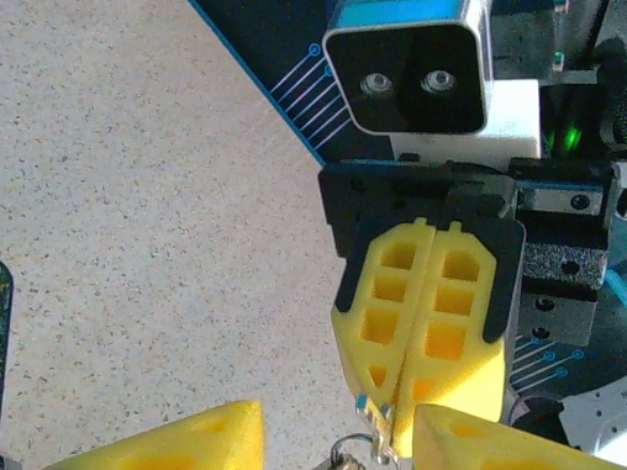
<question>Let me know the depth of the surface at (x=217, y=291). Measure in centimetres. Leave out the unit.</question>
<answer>41.2</answer>
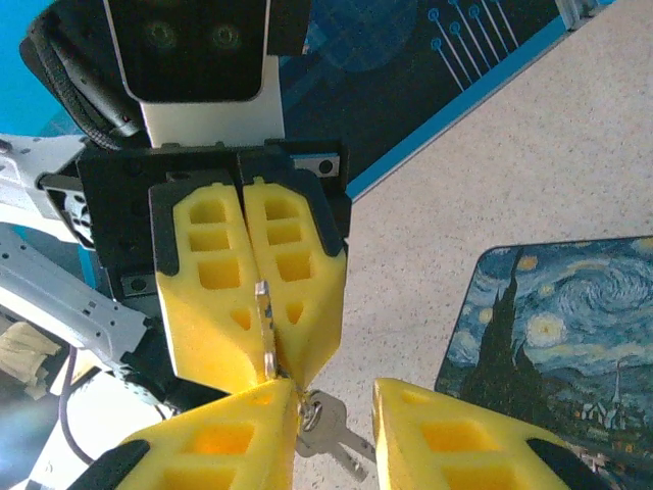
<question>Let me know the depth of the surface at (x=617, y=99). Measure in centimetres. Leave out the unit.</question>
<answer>43.1</answer>
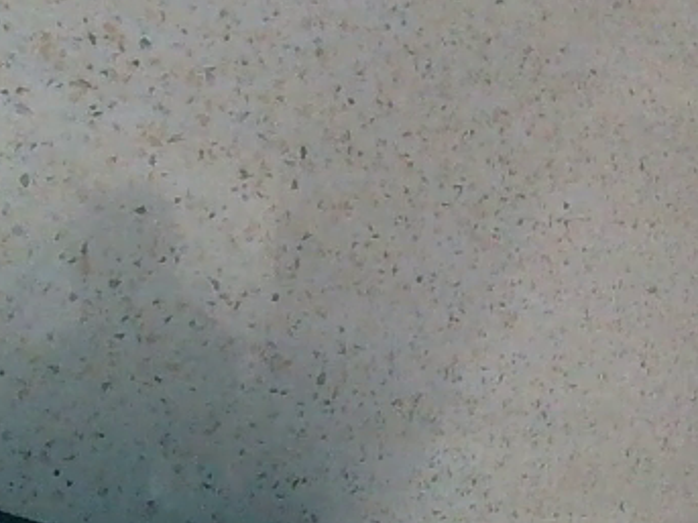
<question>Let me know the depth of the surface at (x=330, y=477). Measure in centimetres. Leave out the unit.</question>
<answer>30.3</answer>
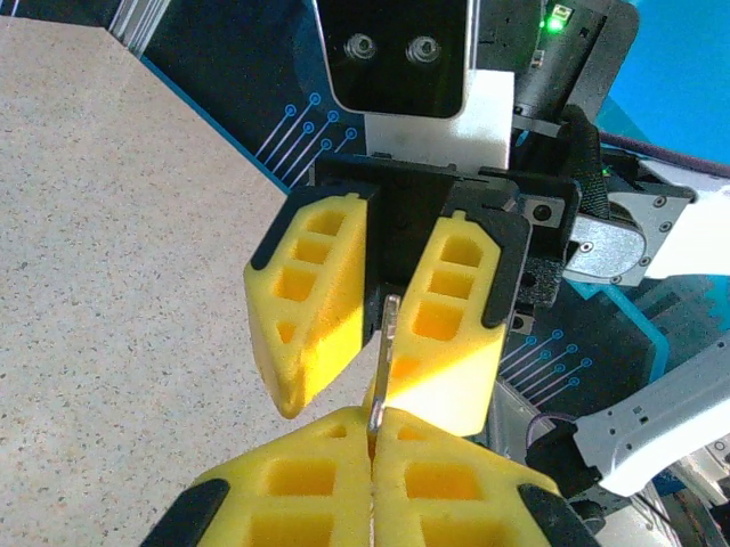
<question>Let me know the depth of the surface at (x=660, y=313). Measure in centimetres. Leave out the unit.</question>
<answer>68.8</answer>
